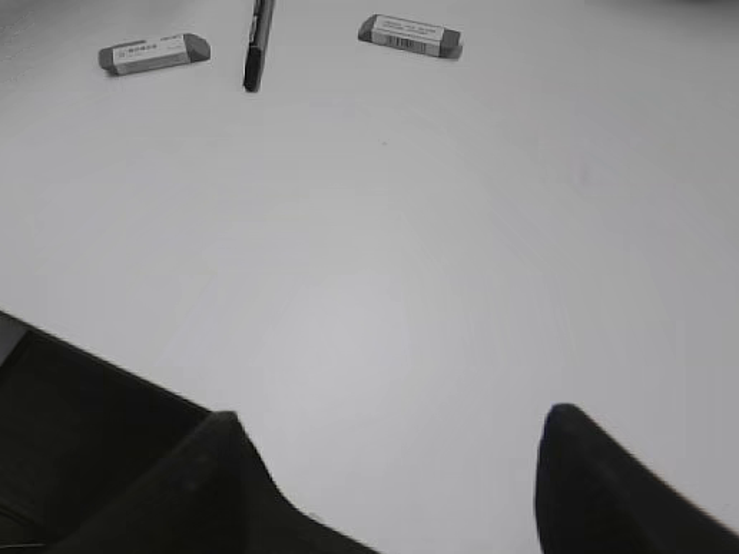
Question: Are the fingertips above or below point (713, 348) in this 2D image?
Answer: below

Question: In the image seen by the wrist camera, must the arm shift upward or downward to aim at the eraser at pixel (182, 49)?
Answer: up

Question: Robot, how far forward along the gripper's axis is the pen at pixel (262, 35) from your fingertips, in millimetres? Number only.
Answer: 378

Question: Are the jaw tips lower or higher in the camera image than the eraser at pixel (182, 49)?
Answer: lower

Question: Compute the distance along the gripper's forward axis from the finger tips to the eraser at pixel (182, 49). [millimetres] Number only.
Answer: 365

